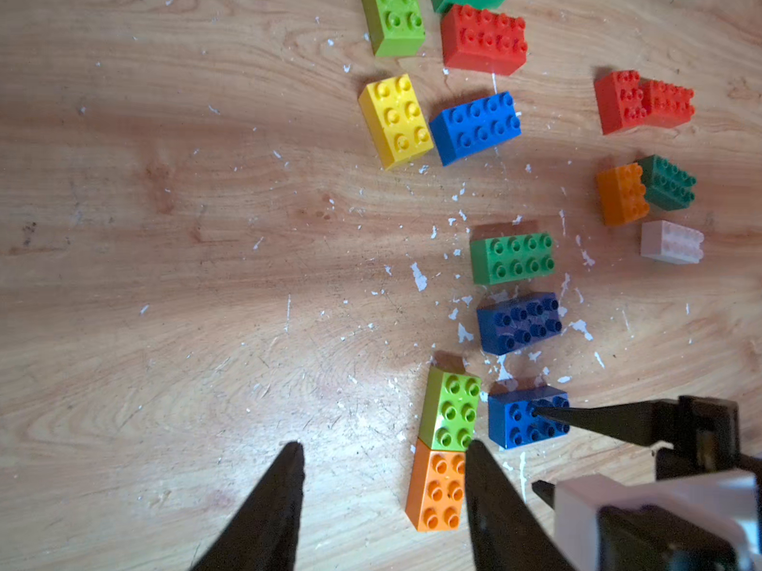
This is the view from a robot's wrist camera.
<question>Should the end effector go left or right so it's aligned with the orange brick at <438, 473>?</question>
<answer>right</answer>
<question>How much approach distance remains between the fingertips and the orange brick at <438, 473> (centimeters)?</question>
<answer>approx. 8cm</answer>
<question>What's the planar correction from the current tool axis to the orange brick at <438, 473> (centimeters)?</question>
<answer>right 4cm / down 12cm</answer>
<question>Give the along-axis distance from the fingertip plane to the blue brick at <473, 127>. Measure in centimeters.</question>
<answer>approx. 19cm</answer>
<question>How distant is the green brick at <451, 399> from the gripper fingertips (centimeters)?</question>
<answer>approx. 14cm</answer>
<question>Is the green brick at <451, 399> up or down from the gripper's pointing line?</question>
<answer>down</answer>
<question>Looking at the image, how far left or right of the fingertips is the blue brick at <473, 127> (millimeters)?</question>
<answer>right 65mm</answer>
